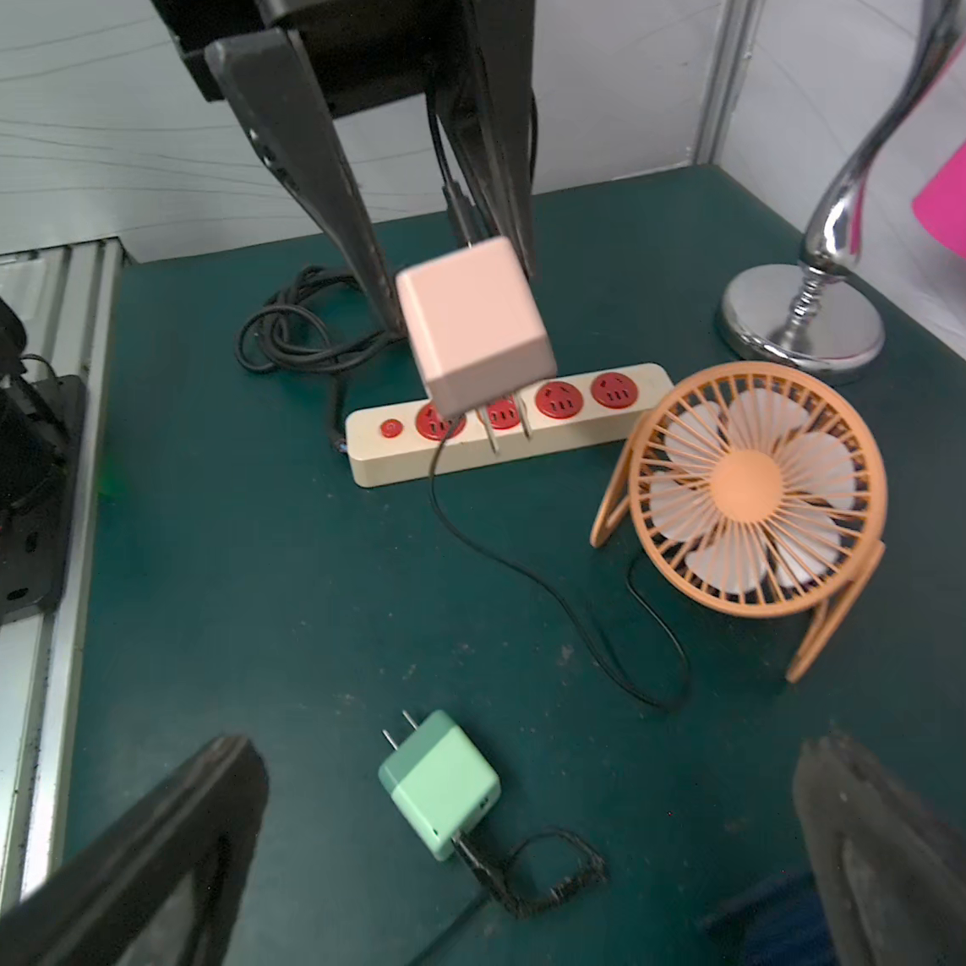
**Question:** Give your best guess for how wide the pink plug block seen at (477, 330) is. (in cm)
**Answer:** 3.5 cm

**Question:** Please identify which of the orange desk fan seen at (747, 482) and the pink plug block seen at (477, 330) is nearest the camera.
**Answer:** the pink plug block

**Question:** What's the z-distance of the power strip seen at (578, 411) from the camera? (in cm)
**Answer:** 43.5 cm

